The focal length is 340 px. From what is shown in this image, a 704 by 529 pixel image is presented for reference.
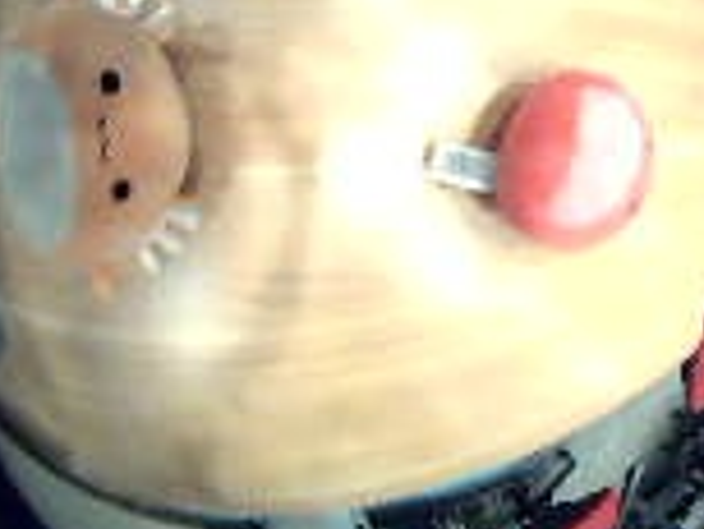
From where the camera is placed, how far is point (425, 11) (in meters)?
0.191

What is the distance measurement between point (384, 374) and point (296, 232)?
0.129 meters

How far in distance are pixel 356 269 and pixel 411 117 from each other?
109mm

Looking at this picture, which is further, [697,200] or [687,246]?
[687,246]

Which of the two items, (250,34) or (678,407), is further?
(678,407)

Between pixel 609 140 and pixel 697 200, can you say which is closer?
pixel 609 140

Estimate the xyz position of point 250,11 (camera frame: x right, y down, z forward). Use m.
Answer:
(-0.078, -0.141, 0.190)

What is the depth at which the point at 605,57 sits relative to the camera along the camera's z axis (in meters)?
0.205

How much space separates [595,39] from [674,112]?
14.4cm

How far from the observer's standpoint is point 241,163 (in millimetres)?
225

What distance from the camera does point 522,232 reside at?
0.667ft

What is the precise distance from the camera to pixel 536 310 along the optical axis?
289 millimetres

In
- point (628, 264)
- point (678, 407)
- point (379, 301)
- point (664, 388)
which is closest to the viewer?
point (379, 301)

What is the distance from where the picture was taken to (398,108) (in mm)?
216

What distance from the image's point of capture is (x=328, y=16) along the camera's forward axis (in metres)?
0.192

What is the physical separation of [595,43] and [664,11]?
12.7 centimetres

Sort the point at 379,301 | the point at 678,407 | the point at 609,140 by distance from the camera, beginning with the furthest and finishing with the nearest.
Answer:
1. the point at 678,407
2. the point at 379,301
3. the point at 609,140

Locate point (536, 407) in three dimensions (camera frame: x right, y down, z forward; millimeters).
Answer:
(164, 159, 335)

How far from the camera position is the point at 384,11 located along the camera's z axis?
0.191m

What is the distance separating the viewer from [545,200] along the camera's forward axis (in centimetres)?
17.2

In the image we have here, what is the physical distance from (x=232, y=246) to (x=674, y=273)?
1.466 ft

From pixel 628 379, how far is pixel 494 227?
0.297 meters

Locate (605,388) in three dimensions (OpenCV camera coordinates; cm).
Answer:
(26.2, 17.2, 34.9)
